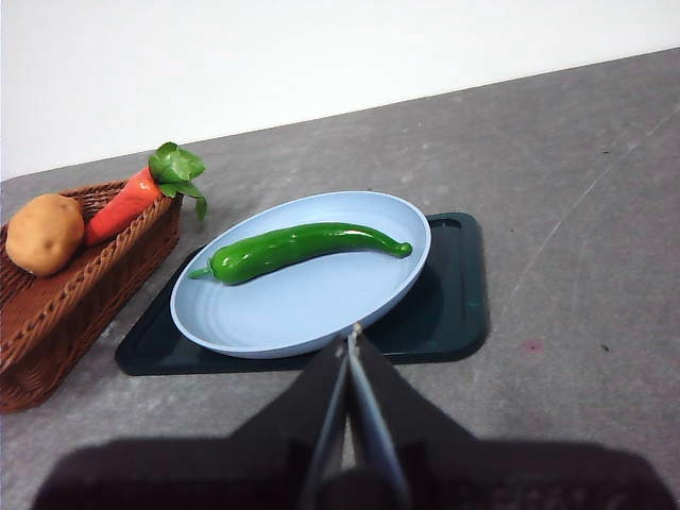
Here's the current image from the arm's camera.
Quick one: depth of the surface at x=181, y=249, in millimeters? 494 millimeters.
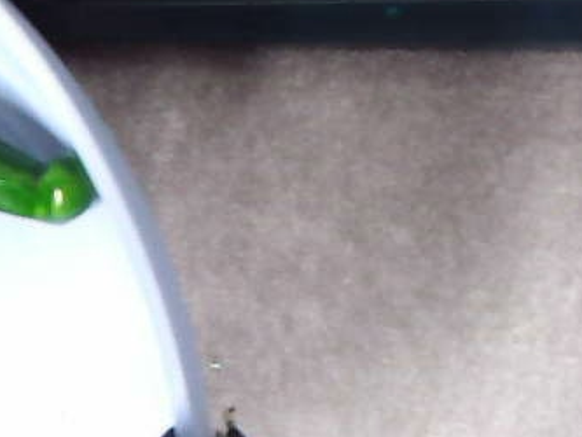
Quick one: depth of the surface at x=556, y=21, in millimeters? 192 millimeters.
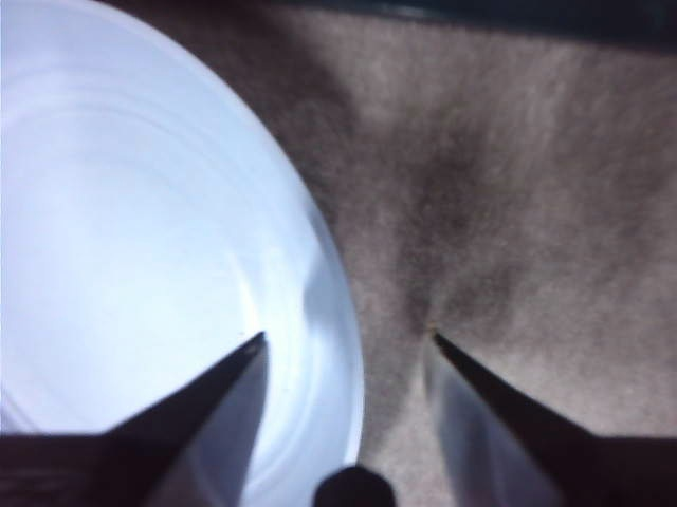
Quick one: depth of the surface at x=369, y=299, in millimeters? 140 millimeters.
